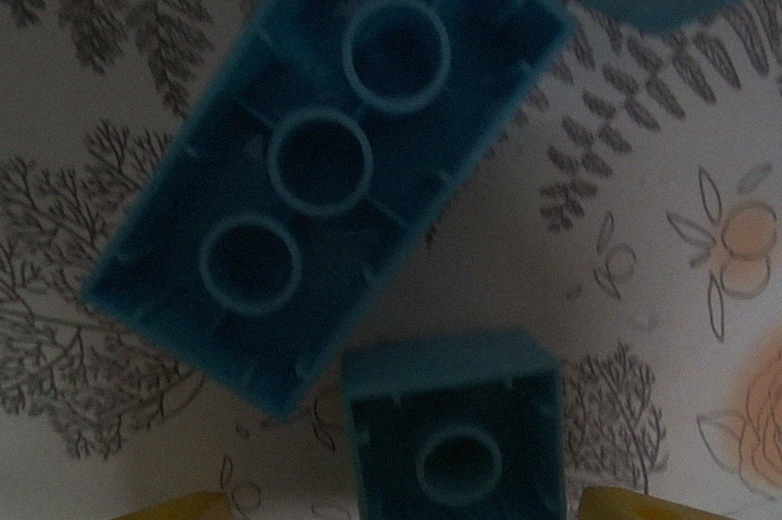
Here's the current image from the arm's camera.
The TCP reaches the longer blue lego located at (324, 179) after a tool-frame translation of 0.01 meters left, 0.06 meters up and 0.01 meters forward.
